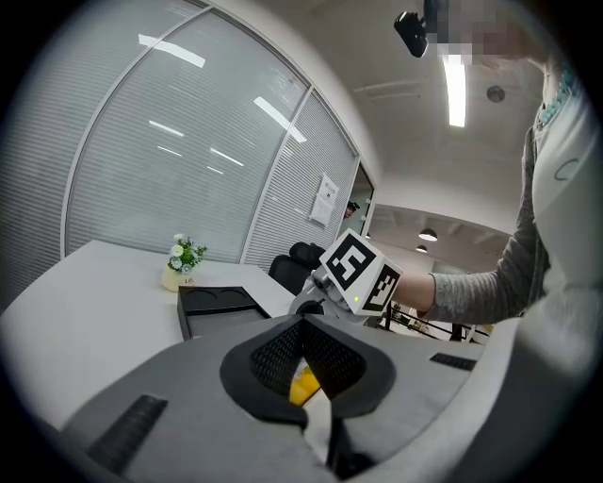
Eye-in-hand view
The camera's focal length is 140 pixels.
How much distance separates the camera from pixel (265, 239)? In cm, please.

103.9 centimeters.

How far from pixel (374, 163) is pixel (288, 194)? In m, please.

1.823 meters.

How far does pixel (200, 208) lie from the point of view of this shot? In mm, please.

681 millimeters.

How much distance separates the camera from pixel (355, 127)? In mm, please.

1453 millimeters.

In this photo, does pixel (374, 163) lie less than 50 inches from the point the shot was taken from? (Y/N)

N.

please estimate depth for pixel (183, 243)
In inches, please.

16.4 inches.

